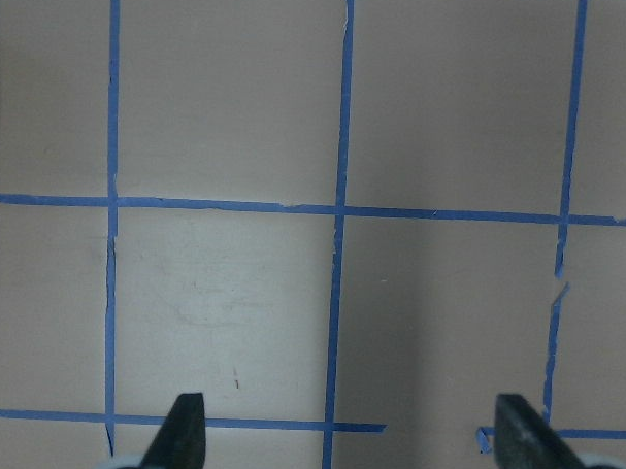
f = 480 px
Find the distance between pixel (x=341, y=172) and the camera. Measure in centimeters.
around 51.1 cm

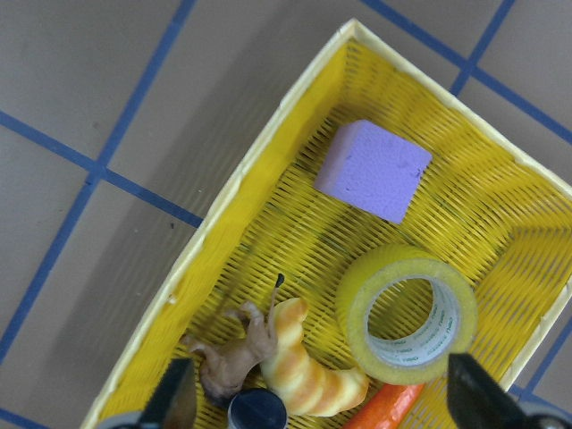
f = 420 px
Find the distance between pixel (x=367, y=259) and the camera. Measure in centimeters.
around 34.0 cm

